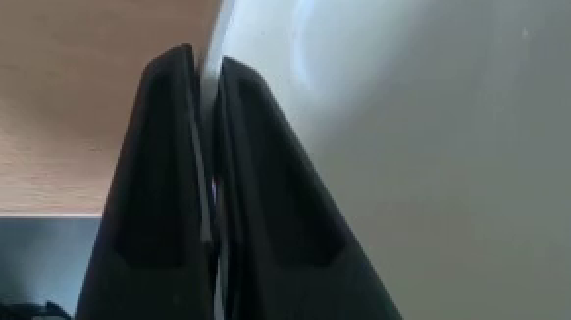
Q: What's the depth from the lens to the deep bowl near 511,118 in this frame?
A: ~0.193 meters
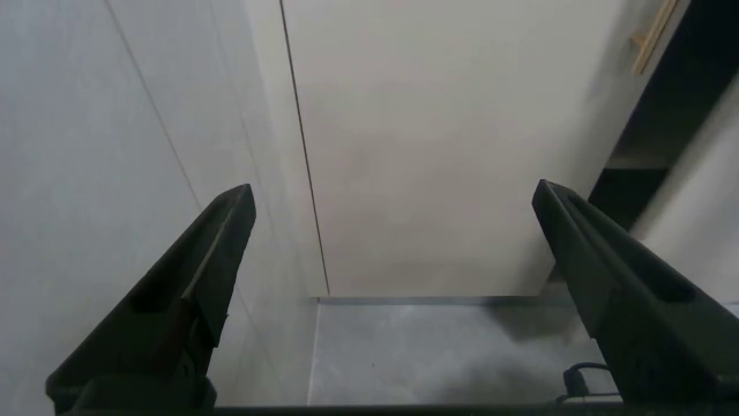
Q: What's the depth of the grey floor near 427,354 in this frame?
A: ~0.728 meters
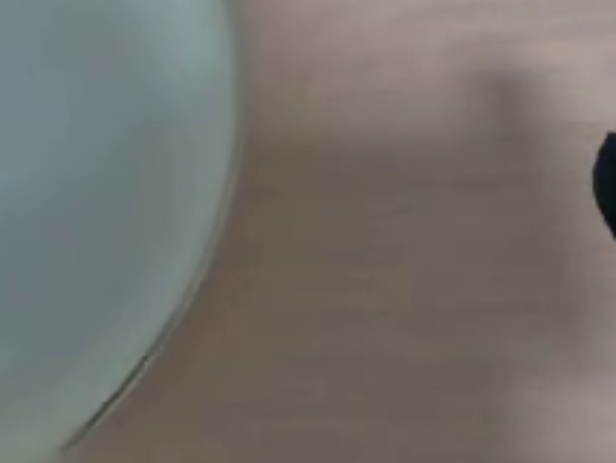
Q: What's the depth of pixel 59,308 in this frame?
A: ~0.173 meters
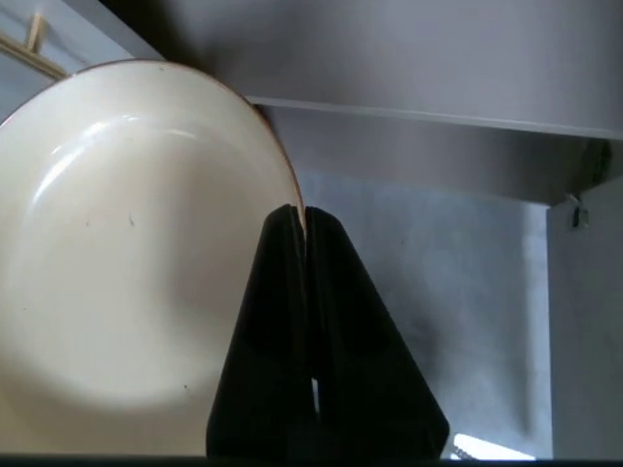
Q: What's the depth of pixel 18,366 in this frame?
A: ~0.161 meters
